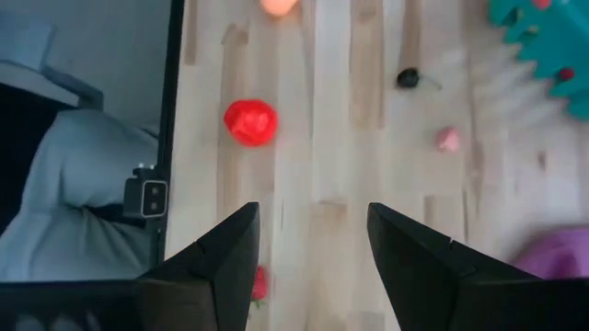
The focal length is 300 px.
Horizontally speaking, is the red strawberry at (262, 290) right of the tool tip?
No.
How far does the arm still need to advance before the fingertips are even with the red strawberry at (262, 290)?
18.5 centimetres.
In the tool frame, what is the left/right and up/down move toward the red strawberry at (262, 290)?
4.9 centimetres to the left, 21.0 centimetres down.
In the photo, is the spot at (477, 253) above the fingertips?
No.
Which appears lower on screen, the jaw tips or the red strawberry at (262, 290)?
The red strawberry at (262, 290).
